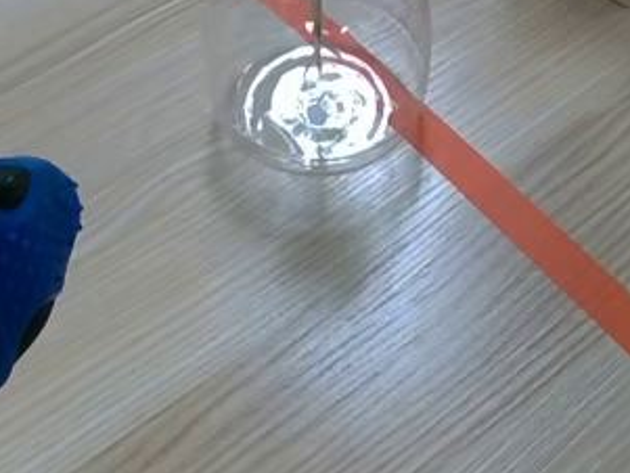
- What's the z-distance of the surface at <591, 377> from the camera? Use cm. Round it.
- Around 31 cm.
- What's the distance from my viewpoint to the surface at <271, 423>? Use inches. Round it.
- The camera is 12 in from the surface at <271, 423>.
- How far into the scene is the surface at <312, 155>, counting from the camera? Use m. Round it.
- That's 0.34 m.
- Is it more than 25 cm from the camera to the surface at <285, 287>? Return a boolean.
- true
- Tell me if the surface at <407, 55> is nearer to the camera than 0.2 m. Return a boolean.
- false
